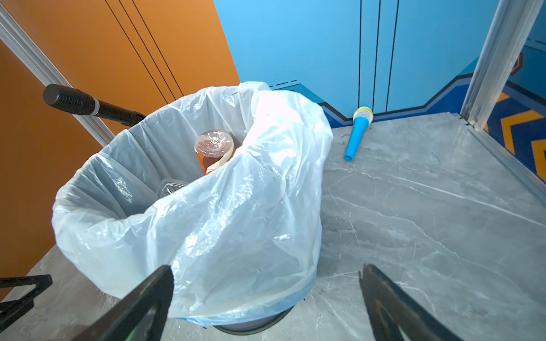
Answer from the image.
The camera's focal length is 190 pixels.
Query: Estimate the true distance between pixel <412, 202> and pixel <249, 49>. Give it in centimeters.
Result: 49.6 cm
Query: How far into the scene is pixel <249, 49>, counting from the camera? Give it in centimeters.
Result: 50.5 cm
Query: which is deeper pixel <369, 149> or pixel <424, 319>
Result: pixel <369, 149>
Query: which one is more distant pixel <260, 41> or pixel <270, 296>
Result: pixel <260, 41>
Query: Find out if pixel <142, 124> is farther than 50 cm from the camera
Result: no
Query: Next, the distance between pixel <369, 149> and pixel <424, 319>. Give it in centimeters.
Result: 48.1 cm
